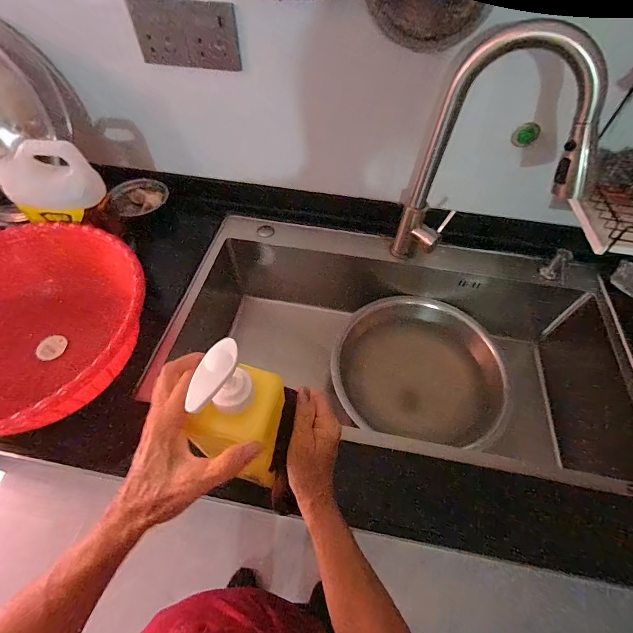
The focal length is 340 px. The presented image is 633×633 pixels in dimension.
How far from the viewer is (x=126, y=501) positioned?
0.252m

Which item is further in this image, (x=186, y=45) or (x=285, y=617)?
(x=186, y=45)

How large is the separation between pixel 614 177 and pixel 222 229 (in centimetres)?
69.6

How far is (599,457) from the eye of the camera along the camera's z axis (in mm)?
595

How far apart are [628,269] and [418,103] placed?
537 millimetres

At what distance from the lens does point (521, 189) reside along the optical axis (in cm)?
66.7

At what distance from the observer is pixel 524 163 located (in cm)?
63.9

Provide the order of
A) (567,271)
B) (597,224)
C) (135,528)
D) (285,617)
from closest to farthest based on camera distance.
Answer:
1. (135,528)
2. (285,617)
3. (597,224)
4. (567,271)

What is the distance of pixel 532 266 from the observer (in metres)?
0.712

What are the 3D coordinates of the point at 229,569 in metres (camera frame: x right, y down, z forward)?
(-0.264, 0.767, 1.042)

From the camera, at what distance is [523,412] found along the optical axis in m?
0.775

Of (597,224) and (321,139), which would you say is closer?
(597,224)

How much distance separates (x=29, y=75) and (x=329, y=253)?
631 mm

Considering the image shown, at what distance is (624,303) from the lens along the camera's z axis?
68.3 centimetres

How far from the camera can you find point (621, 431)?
1.876 feet

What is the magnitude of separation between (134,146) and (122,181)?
8.0cm

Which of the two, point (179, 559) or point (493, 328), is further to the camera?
point (179, 559)

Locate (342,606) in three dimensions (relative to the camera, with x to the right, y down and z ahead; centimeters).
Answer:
(2.4, 26.9, 31.9)

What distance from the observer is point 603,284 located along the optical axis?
66.5cm

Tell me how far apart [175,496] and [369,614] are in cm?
21.4

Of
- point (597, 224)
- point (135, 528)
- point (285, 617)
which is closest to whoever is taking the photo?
point (135, 528)

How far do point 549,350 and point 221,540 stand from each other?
3.402ft

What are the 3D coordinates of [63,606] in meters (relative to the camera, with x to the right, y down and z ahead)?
(-0.175, 0.201, 0.238)
